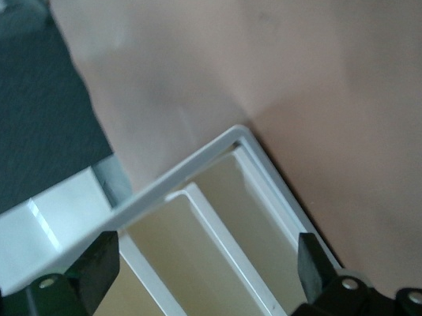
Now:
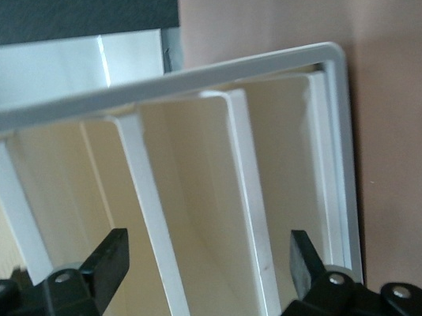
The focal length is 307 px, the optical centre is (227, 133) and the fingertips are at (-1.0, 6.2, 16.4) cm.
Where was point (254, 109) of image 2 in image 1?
[208, 193]
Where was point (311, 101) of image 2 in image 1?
[243, 168]
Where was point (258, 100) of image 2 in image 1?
[207, 185]
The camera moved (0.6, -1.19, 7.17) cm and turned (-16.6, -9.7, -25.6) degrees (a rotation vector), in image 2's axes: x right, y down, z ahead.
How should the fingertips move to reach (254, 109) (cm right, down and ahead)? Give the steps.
Same point in image 1: (208, 193)
Lens distortion: small
With the camera's turn undone = (208, 193) rotated by (16.6, 9.7, 25.6) degrees = (254, 103)
Shift in y = 103 − 109 = -6 px, too small to triangulate
Estimated depth ≈ 29.0 cm
Right of the camera = (x − centre x) × depth ÷ focal length = (254 − 227) × 29.0 ÷ 307 = 2.6 cm
Down from the camera = (y − centre y) × depth ÷ focal length = (109 − 133) × 29.0 ÷ 307 = -2.3 cm
From the fingertips = (right, down, depth) − fingertips = (2.6, -2.3, 29.0) − (-1.0, 6.2, 16.4) = (3.6, -8.5, 12.6) cm
Is that point where the fingertips would close? no
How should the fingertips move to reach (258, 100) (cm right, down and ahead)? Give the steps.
Same point in image 1: (207, 185)
Lens distortion: small
With the camera's turn undone = (207, 185) rotated by (16.6, 9.7, 25.6) degrees = (257, 96)
Shift in y = 96 − 100 = -4 px, too small to triangulate
Estimated depth ≈ 28.2 cm
Right of the camera = (x − centre x) × depth ÷ focal length = (258 − 227) × 28.2 ÷ 307 = 2.8 cm
Down from the camera = (y − centre y) × depth ÷ focal length = (100 − 133) × 28.2 ÷ 307 = -3.0 cm
From the fingertips = (right, down, depth) − fingertips = (2.8, -3.0, 28.2) − (-1.0, 6.2, 16.4) = (3.8, -9.2, 11.8) cm
Is that point where the fingertips would close? no
